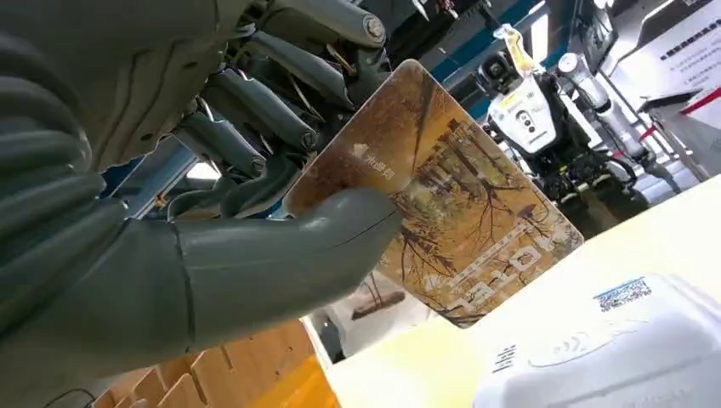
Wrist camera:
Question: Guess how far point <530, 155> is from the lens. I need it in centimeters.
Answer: about 181.6 cm

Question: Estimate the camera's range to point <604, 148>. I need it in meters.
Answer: about 1.694 m

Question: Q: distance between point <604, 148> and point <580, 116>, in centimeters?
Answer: about 19.1 cm

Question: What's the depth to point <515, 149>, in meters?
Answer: about 1.900 m

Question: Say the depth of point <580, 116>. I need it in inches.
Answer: about 69.1 in

